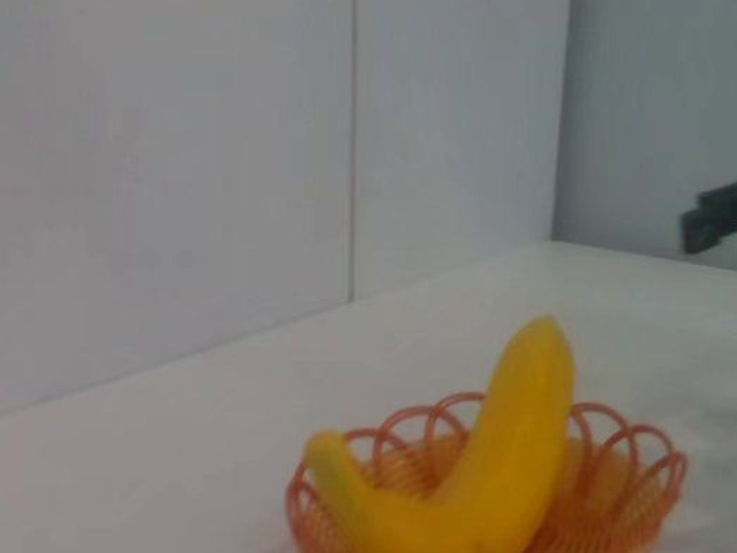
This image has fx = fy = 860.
larger camera distance the basket at (623,505) or the spot at (386,281): The spot at (386,281)
camera distance the spot at (250,196) minus the spot at (104,74): 106 millimeters
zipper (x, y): Not visible
the spot at (227,415) camera depth: 491 millimeters
